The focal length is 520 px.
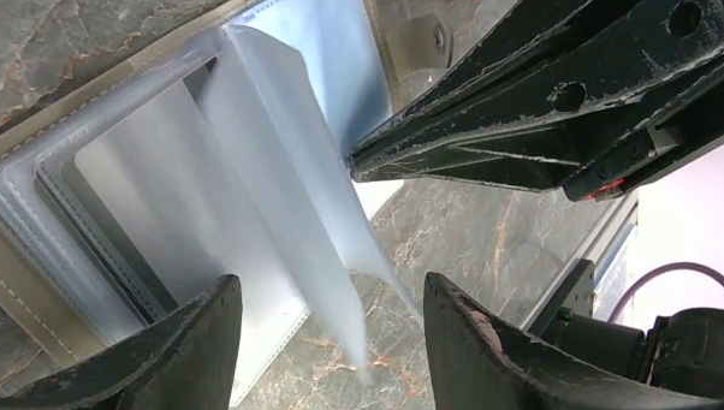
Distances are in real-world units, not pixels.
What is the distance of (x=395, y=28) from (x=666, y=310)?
2.042 ft

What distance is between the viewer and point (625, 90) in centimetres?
13.4

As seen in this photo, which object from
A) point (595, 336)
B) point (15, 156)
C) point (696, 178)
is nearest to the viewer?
point (15, 156)

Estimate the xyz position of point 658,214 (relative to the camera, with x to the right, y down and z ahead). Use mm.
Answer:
(358, 12, 644)

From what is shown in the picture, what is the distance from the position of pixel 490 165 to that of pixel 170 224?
121 mm

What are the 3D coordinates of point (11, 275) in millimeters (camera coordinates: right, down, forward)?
(-78, 16, 111)

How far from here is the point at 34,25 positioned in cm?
11.6

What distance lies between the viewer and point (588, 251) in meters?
0.50

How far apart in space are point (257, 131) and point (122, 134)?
4.1 centimetres

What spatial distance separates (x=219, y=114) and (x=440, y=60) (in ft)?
0.37

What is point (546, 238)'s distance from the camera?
15.85 inches

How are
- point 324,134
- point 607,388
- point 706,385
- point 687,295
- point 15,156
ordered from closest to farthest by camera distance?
1. point 607,388
2. point 15,156
3. point 324,134
4. point 706,385
5. point 687,295

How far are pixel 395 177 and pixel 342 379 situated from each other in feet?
0.30

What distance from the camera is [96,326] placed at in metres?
0.12

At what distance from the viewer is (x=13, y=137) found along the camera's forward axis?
0.11m

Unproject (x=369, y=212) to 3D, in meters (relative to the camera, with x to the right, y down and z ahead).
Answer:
(0.003, 0.003, 0.219)

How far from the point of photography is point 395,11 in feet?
0.73

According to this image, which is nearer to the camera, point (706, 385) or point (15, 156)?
point (15, 156)

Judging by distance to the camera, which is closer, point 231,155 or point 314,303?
point 231,155

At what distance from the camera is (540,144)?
0.599 feet

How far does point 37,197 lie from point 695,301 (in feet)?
2.39

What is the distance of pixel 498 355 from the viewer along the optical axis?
88mm
